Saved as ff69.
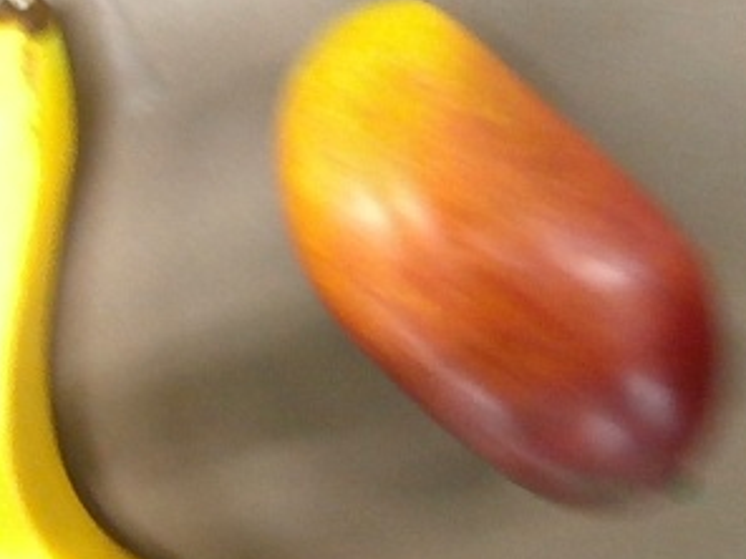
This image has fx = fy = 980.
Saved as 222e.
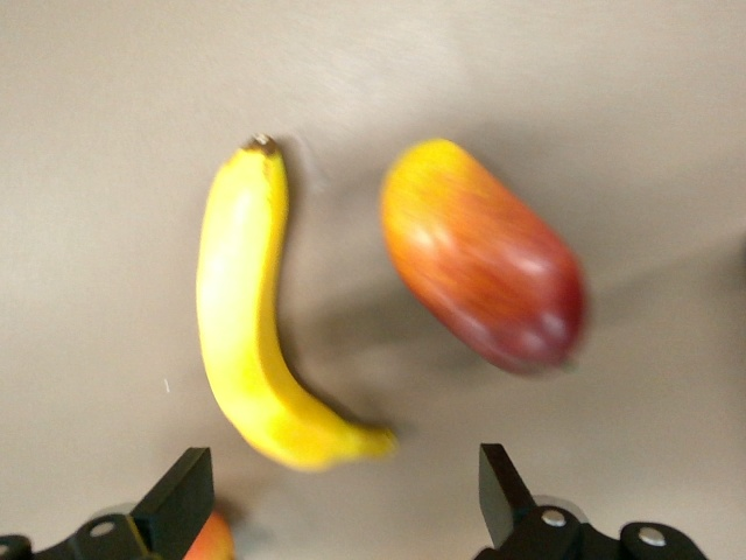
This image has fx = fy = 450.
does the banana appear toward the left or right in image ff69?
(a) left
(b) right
a
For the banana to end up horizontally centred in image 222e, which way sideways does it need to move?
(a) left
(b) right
b
